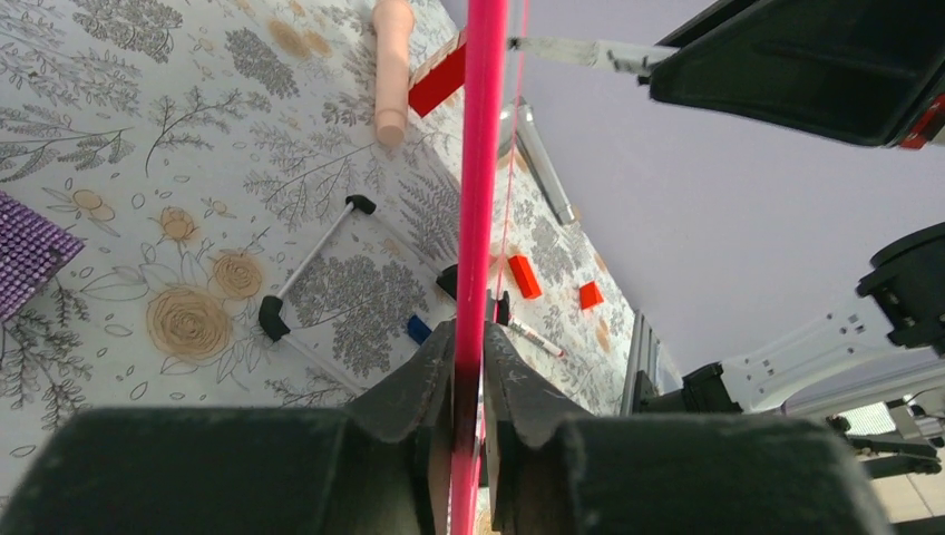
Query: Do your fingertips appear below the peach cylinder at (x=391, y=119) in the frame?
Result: Yes.
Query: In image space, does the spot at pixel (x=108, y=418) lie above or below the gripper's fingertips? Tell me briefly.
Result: In the 2D image, the spot at pixel (x=108, y=418) is below the gripper's fingertips.
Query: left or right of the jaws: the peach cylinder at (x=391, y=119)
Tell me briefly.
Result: Looks like left.
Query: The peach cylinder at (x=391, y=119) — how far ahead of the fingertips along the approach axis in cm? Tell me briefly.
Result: 30.7cm more.
